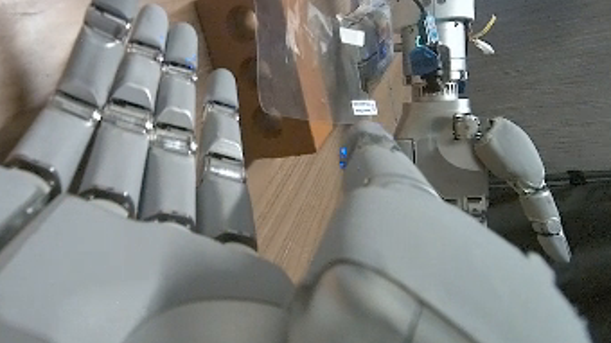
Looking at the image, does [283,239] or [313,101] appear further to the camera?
[283,239]

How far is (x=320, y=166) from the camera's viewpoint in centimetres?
40.1

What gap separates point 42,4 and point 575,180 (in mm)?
1193

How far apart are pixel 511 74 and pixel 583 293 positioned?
4.364ft

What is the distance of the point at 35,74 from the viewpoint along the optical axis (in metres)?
0.13

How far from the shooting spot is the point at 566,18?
1.87m

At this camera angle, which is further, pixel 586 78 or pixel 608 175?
pixel 586 78

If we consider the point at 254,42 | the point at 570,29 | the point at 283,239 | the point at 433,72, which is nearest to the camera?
the point at 254,42

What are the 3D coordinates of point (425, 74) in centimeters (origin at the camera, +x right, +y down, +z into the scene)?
(11.1, -9.0, 42.1)

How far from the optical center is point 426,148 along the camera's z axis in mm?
447

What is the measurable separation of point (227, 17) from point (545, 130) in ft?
6.64

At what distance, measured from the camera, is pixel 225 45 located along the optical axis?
0.23 metres

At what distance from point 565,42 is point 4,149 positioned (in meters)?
2.16

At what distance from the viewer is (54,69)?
0.14m

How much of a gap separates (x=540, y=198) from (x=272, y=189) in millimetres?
256

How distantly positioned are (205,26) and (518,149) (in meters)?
0.31

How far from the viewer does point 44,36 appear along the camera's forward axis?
13.1 centimetres

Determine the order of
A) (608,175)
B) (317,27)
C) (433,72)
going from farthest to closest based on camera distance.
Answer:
(608,175), (433,72), (317,27)

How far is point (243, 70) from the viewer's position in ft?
0.75

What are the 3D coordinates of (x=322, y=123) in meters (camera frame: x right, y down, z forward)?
(0.008, -0.027, 0.244)

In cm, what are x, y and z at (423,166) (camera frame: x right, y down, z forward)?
(11.4, -0.8, 44.8)

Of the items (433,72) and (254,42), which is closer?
(254,42)

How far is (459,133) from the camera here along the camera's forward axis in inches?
16.98
